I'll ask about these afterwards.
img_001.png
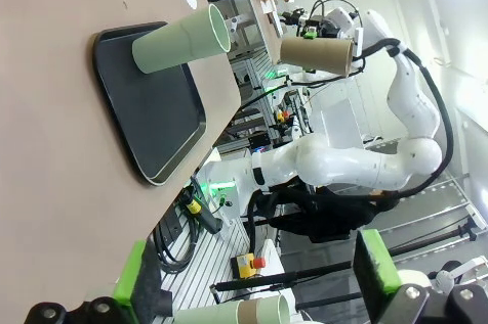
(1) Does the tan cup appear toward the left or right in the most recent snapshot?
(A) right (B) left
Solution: A
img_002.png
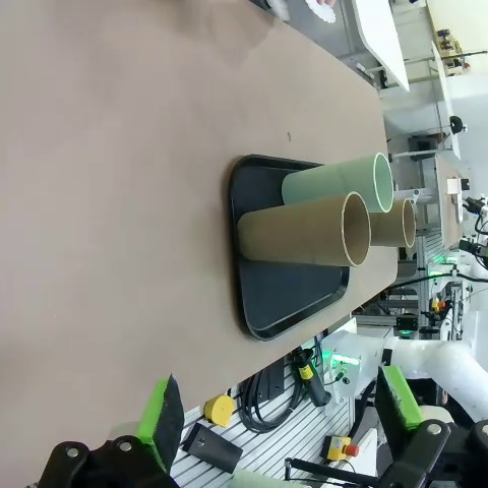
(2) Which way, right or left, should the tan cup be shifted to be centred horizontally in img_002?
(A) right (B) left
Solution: B
